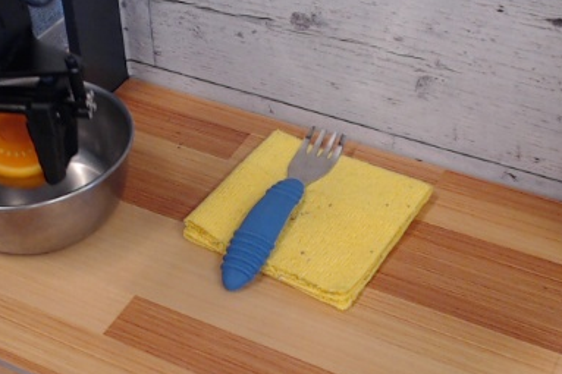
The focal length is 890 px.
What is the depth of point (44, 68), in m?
0.41
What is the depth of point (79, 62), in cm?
41.5
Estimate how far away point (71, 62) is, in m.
0.41
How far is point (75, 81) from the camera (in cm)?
42.0
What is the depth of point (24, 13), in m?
0.43
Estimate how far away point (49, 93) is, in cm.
42.3
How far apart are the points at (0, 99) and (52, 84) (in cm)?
2.9
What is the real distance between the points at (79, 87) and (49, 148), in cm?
3.6
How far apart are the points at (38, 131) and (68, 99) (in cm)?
2.2
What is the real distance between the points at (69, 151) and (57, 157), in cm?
2.6
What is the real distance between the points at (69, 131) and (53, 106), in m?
0.04
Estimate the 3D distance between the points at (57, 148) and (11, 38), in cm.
5.6
